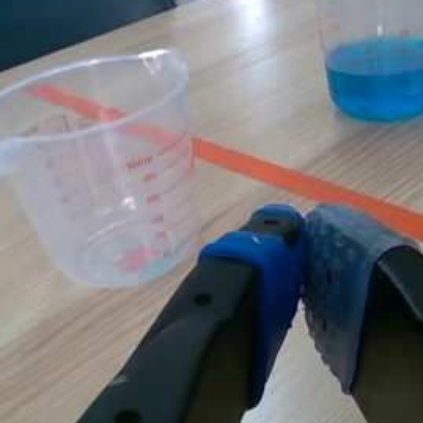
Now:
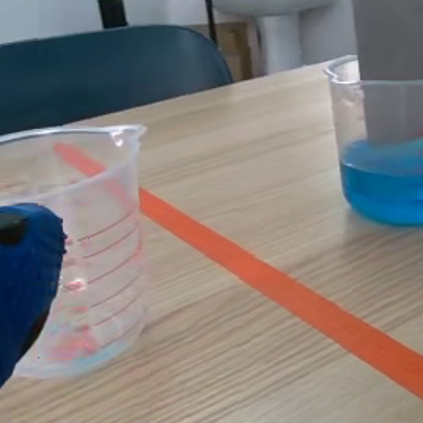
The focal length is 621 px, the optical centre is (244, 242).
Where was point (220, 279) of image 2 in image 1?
[245, 185]
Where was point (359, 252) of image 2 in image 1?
[359, 147]
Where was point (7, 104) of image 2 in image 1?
out of view
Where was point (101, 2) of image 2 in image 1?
out of view
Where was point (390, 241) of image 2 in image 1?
[383, 134]
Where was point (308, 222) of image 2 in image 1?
[304, 127]
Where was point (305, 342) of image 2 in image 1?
hidden
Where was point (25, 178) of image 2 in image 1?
[66, 110]
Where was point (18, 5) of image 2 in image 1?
out of view
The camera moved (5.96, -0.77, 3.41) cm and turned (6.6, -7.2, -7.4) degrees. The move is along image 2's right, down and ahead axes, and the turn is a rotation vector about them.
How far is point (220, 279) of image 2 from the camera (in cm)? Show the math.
Match in image 1: (245, 185)
Lens distortion: small
Corrected for the turn = (245, 185) rotated by (-6.6, 7.2, 7.4) degrees = (326, 262)
Shift in x = 326 - 220 = 106 px
Pixels from centre = 326 - 244 = 82 px
Depth = (focal length · move right - pixels from centre · move ahead) / shift = (621 · 5.96 - 82 · 3.41) / 106 = (3701.16 - 279.62) / 106 = 3421.54 / 106 = 32.3 cm
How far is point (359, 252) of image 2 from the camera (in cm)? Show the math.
Match in image 1: (359, 147)
Lens distortion: small
Corrected for the turn = (359, 147) rotated by (-6.6, 7.2, 7.4) degrees = (447, 238)
Shift in x = 447 - 359 = 88 px
Pixels from centre = 447 - 244 = 203 px
Depth = (focal length · move right - pixels from centre · move ahead) / shift = (621 · 5.96 - 203 · 3.41) / 88 = (3701.16 - 692.23) / 88 = 3008.93 / 88 = 34.2 cm
